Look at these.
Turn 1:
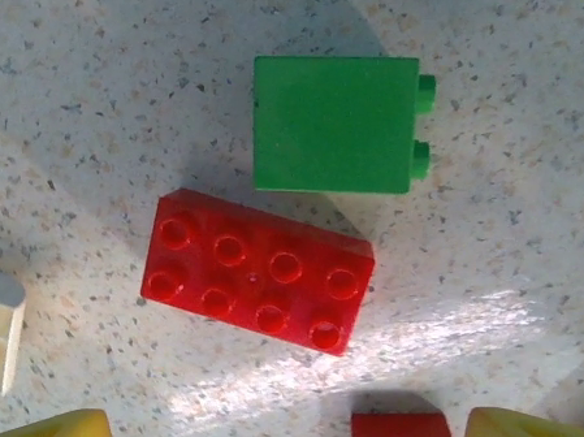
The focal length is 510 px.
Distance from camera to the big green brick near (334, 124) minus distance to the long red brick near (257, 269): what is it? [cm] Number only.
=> -2.2
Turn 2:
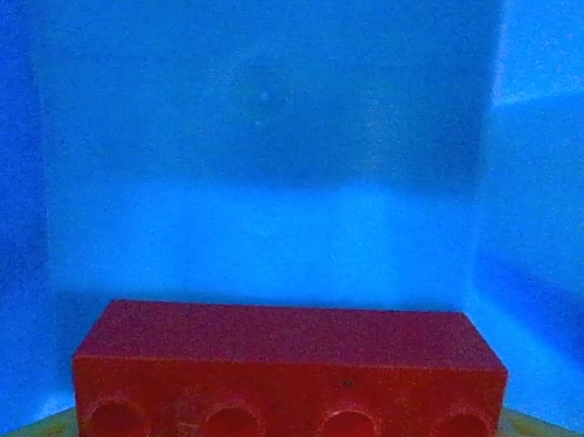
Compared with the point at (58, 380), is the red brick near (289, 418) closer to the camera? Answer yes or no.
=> Yes.
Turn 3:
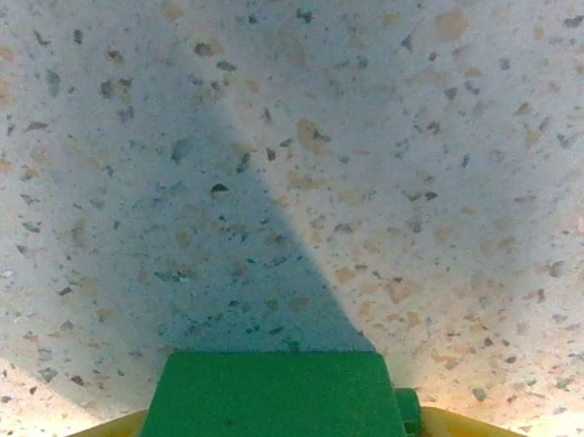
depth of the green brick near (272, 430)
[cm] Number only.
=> 7.2
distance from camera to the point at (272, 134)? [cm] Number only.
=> 7.7
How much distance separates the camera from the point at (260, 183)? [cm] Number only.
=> 7.9
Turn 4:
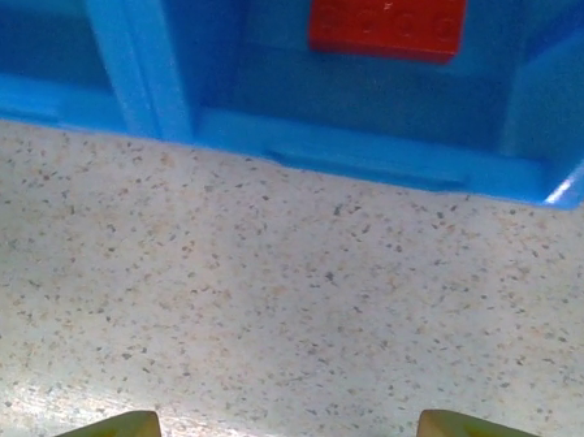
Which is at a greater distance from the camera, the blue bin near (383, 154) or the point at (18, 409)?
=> point at (18, 409)
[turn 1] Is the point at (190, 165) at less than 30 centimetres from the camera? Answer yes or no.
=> Yes.
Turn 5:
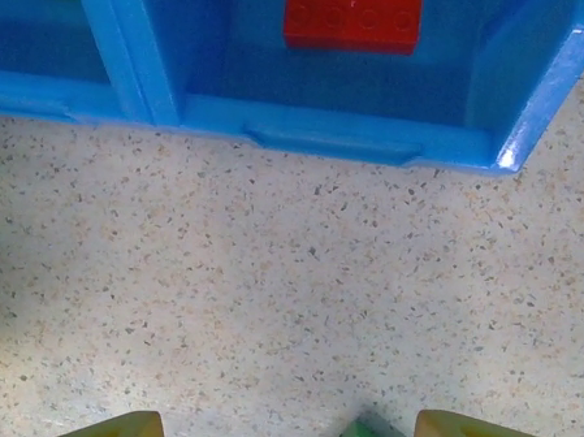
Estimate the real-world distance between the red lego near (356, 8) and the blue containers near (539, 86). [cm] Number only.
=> 10.6
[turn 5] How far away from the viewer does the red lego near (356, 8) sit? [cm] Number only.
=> 24.3
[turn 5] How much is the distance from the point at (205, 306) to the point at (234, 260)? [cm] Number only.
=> 3.0
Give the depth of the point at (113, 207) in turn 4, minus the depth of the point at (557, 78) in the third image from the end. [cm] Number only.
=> 17.7
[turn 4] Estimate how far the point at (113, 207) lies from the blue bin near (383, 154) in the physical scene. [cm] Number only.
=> 13.8
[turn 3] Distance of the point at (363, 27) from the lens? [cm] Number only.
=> 7.2
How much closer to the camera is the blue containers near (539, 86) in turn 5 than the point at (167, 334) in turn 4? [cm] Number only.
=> 8.3
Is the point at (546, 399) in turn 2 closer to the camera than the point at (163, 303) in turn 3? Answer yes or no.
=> No.
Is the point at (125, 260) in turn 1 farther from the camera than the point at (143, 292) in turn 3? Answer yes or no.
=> Yes.
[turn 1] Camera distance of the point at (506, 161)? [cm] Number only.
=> 15.1
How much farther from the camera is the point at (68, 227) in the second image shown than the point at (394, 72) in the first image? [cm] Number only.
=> 2.8
